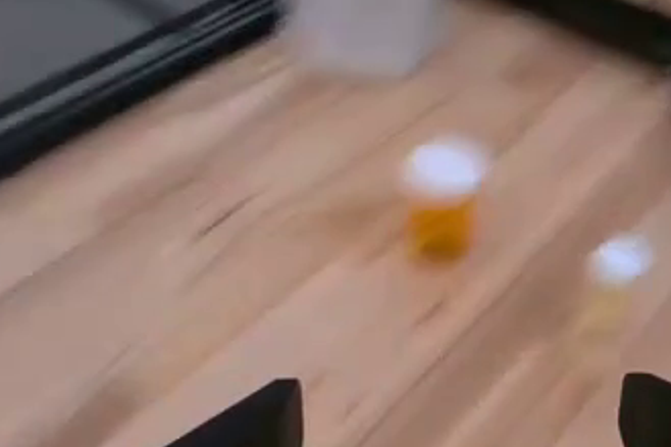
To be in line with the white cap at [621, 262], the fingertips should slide 0.105 m to the right.
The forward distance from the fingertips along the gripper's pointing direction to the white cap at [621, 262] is 0.231 m.
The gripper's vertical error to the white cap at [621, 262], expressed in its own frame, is 0.048 m down.
